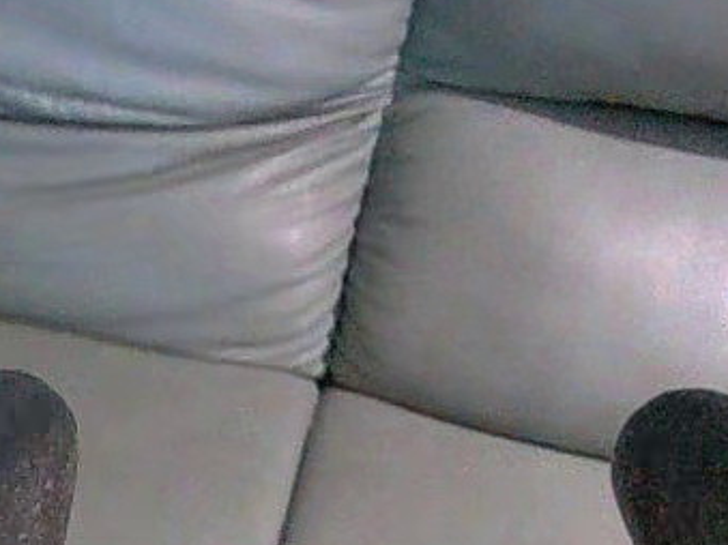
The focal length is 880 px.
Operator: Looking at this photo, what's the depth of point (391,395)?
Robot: It's roughly 62.4 cm from the lens.
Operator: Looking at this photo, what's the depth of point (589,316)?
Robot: It's roughly 59.7 cm from the lens.
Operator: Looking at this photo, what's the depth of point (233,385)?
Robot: It's roughly 58.6 cm from the lens.
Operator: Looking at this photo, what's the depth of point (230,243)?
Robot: It's roughly 58.9 cm from the lens.
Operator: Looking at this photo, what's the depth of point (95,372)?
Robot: It's roughly 55.4 cm from the lens.
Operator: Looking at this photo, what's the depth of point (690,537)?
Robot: It's roughly 8.8 cm from the lens.
